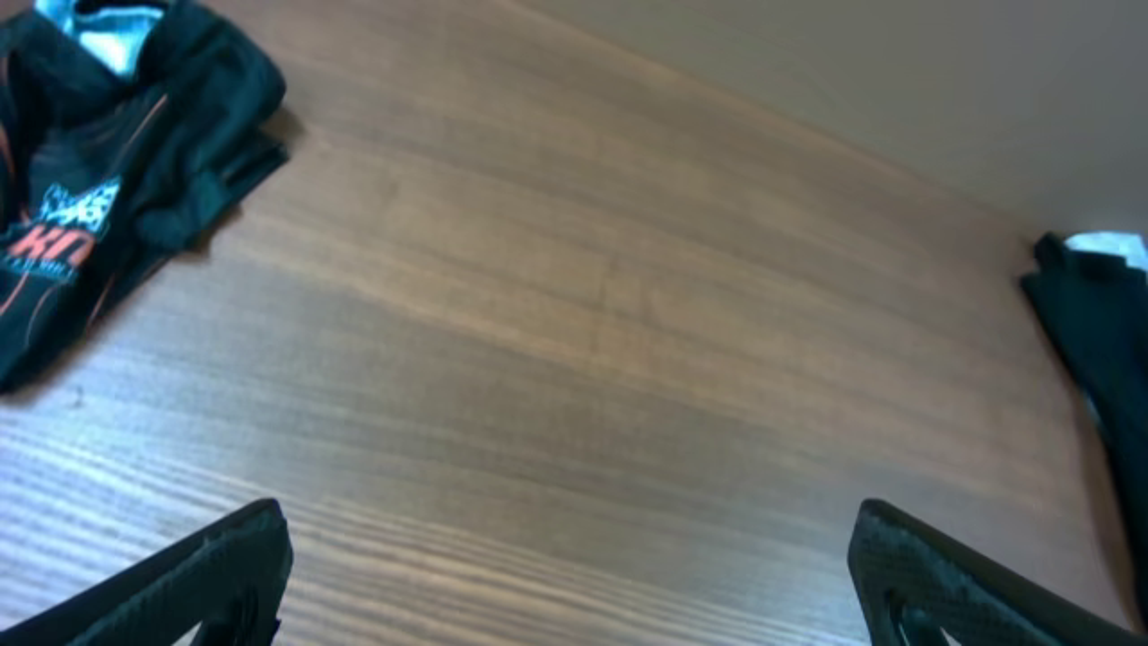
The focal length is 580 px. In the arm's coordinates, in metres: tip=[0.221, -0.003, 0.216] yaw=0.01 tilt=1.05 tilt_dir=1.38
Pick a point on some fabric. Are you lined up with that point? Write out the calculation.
Fabric: pixel (137, 155)
Spot straight below the gripper: (414, 632)
Gap right in the picture ~ -0.187 m
Gap up in the picture ~ 0.219 m
Picture right, in the arm's axes = (cos(yaw), sin(yaw)) = (cos(0.01), sin(0.01)) = (1.000, 0.010)
Picture up, in the arm's axes = (-sin(yaw), cos(yaw)) = (-0.010, 1.000)
Move = gap right * picture right + gap up * picture up = -0.187 * (1.000, 0.010) + 0.219 * (-0.010, 1.000) = (-0.189, 0.217) m
Goal = tip + move = (0.221, -0.003) + (-0.189, 0.217) = (0.032, 0.214) m
Length of the move = sqrt((-0.189)**2 + 0.217**2) = 0.288 m
Lined up (within 0.02 m)? 0.288 >= 0.02, so no
